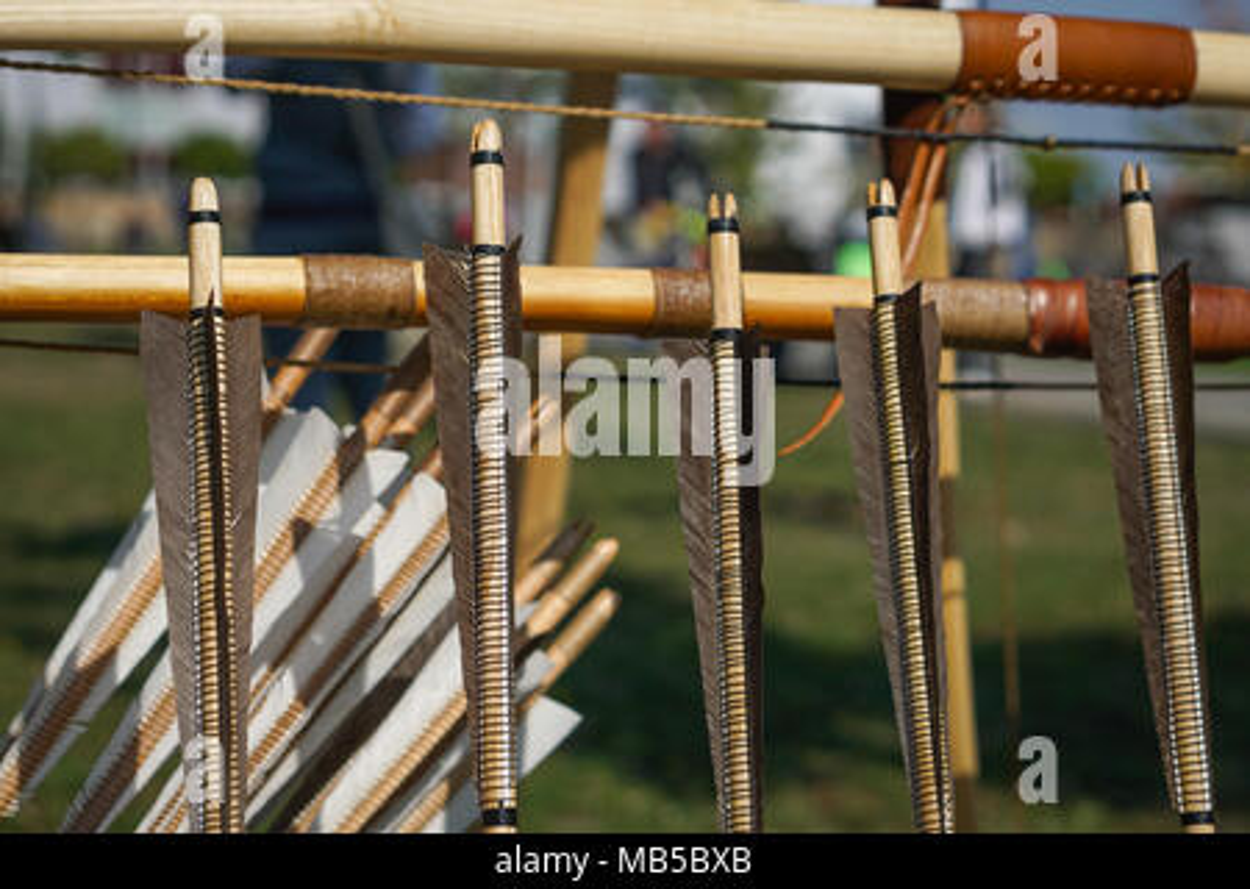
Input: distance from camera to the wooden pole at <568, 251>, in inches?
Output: 46.0in
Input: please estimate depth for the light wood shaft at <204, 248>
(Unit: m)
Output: 0.863m
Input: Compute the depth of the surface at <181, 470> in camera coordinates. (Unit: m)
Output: 0.865m
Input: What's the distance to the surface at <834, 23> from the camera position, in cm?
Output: 95.4cm
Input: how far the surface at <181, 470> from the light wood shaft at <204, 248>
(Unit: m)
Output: 0.083m
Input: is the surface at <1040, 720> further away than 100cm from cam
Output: yes
